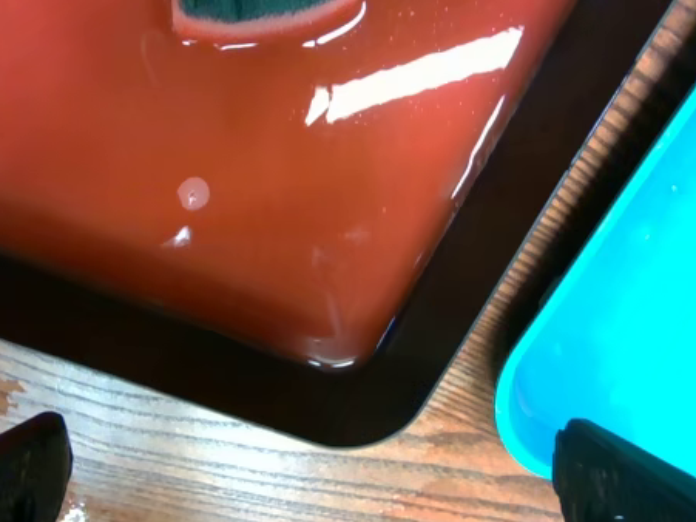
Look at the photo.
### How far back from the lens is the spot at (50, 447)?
about 0.085 meters

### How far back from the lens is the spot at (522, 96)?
about 0.167 meters

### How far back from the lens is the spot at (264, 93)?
about 0.156 meters

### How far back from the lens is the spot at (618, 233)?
about 0.192 meters

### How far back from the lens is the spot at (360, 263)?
about 0.180 meters

